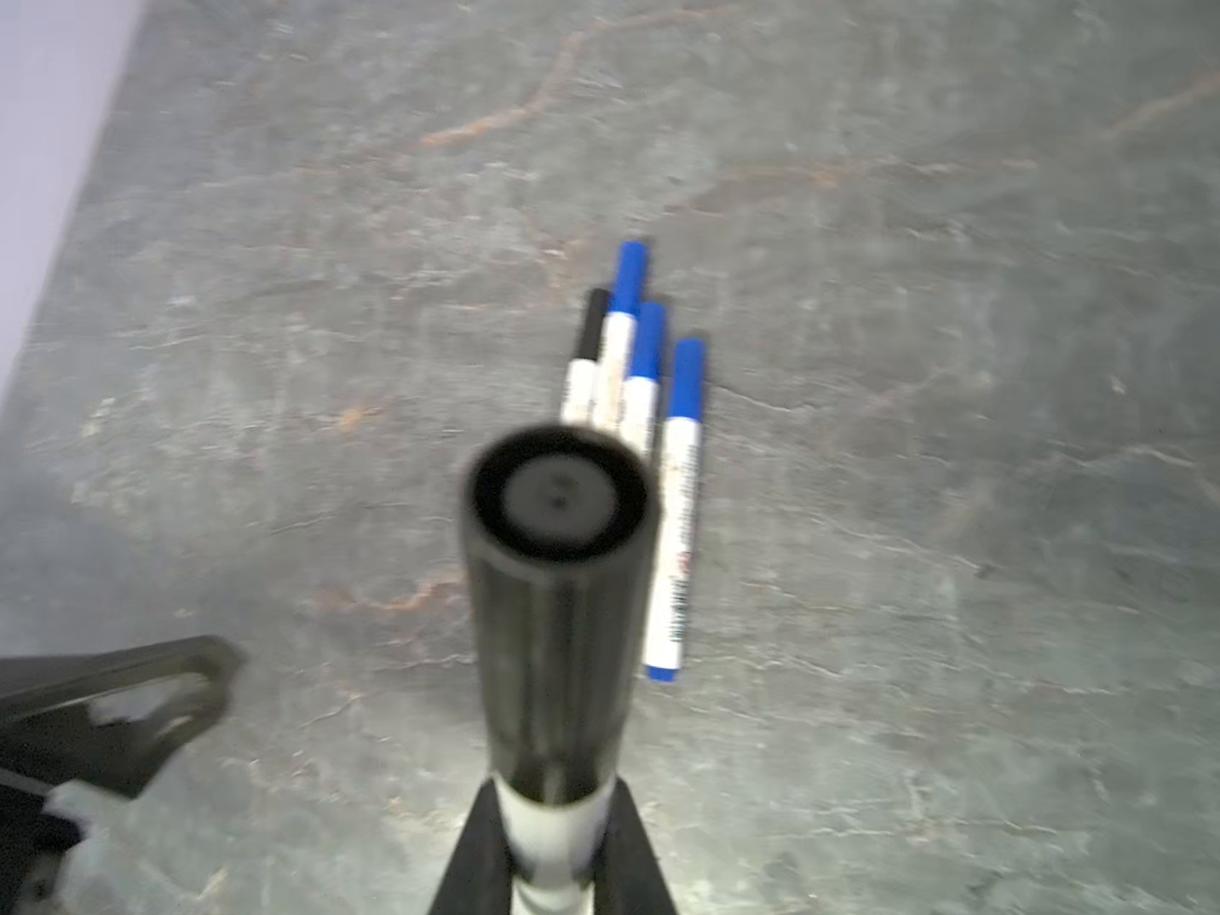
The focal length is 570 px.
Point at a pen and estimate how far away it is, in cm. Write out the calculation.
Location: (683, 428)
Edges: (661, 680), (690, 339)
Size in pixels = sqrt((690 - 661)^2 + (680 - 339)^2) = 342 px
Actual size: about 13.7 cm
Distance = focal length * actual size / size in pixels = 570 * 13.7 / 342 = 22.8 cm
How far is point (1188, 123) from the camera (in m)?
0.203
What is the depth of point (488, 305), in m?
0.314
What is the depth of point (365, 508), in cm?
32.5
